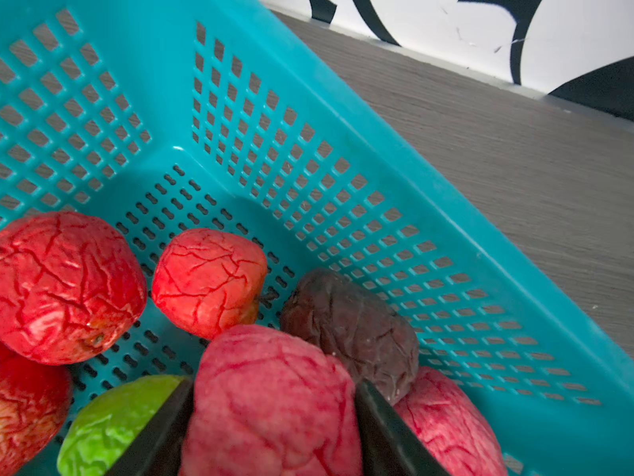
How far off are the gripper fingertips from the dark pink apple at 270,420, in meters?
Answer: 0.024 m.
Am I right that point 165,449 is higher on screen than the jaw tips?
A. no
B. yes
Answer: A
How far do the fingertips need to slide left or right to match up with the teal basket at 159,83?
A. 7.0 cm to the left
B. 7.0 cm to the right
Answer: A
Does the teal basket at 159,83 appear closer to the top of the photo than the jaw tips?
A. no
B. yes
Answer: B
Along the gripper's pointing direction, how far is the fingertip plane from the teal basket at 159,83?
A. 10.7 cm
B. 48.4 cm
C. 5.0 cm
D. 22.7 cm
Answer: A
